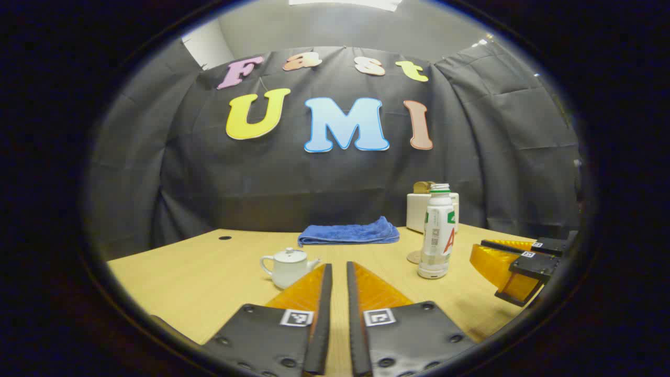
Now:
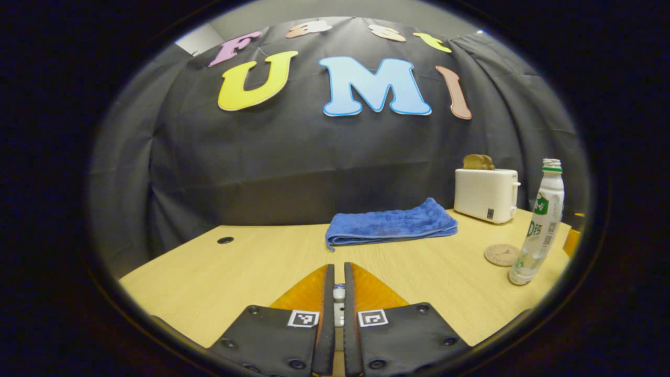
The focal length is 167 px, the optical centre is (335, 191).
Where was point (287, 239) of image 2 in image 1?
[270, 240]
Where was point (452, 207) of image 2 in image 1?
[405, 225]
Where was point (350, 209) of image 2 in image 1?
[321, 222]
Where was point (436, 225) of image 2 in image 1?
[379, 235]
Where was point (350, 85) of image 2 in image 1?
[326, 125]
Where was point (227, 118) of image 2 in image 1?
[233, 144]
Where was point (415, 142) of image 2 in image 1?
[373, 172]
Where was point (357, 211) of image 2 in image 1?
[325, 224]
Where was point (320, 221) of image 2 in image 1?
[297, 230]
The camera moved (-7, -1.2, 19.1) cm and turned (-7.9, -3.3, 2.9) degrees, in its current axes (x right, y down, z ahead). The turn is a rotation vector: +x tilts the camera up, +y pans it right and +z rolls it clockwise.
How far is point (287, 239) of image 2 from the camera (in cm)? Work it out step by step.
Match in image 1: (270, 240)
Lens distortion: too large to triangulate
Depth by eye ≈ 44.7 cm
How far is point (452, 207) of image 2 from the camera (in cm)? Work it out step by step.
Match in image 1: (405, 225)
Lens distortion: too large to triangulate
Depth by eye ≈ 53.6 cm
